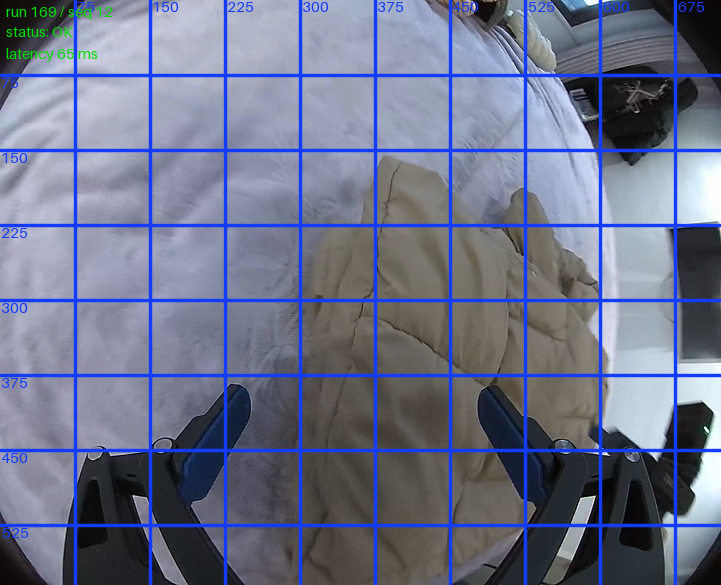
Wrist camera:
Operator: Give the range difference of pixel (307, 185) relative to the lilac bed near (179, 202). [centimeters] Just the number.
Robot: 4.9
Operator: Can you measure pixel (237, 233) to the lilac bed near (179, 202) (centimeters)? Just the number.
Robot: 4.6
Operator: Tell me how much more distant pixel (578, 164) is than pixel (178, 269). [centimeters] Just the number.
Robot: 43.2
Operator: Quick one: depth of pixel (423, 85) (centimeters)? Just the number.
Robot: 25.0
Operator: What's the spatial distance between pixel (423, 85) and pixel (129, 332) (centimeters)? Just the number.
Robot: 37.6
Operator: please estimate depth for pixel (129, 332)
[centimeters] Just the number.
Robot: 11.9
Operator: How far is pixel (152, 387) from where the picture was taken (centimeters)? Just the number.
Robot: 12.1
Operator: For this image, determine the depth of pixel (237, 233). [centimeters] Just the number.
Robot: 16.2
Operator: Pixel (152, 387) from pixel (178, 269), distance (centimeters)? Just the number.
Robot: 7.2
